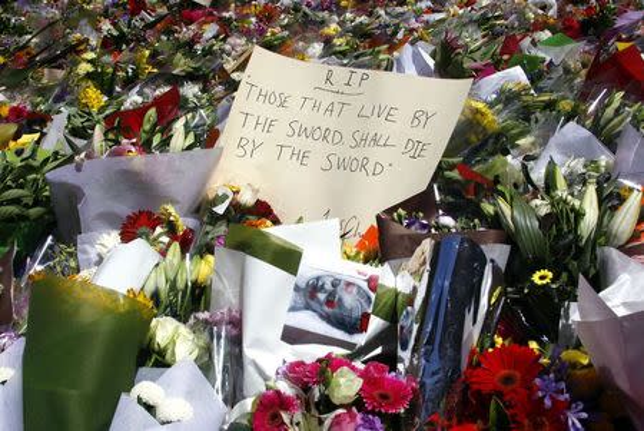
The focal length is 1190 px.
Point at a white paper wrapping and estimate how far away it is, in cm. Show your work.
Location: (128, 188)
Opposite edges: (53, 205), (216, 165)
Span in pixels = sqrt((216 - 53)**2 + (205 - 165)**2) = 168 px
Physical span ~ 28.7 cm
Distance from the camera = focal length * physical span / span in pixels = 1190 * 28.7 / 168 = 203.3 cm
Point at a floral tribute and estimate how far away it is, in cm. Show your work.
Location: (332, 397)
Opposite edges: (235, 420), (417, 391)
Span in pixels = sqrt((417 - 235)**2 + (420 - 391)**2) = 184 px
Physical span ~ 22.7 cm
Distance from the camera = focal length * physical span / span in pixels = 1190 * 22.7 / 184 = 146.8 cm
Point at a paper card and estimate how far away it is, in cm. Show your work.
Location: (335, 136)
Opposite edges: (223, 142), (450, 133)
Span in pixels = sqrt((450 - 223)**2 + (142 - 133)**2) = 227 px
Physical span ~ 40.3 cm
Distance from the camera = focal length * physical span / span in pixels = 1190 * 40.3 / 227 = 211.3 cm
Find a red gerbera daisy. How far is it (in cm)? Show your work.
Location: (505, 371)
Opposite edges: (467, 380), (538, 362)
Span in pixels = sqrt((538 - 467)**2 + (380 - 362)**2) = 73 px
Physical span ~ 9.1 cm
Distance from the camera = focal length * physical span / span in pixels = 1190 * 9.1 / 73 = 148.3 cm
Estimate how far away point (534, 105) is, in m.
2.45
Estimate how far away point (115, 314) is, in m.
1.52
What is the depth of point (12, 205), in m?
2.10
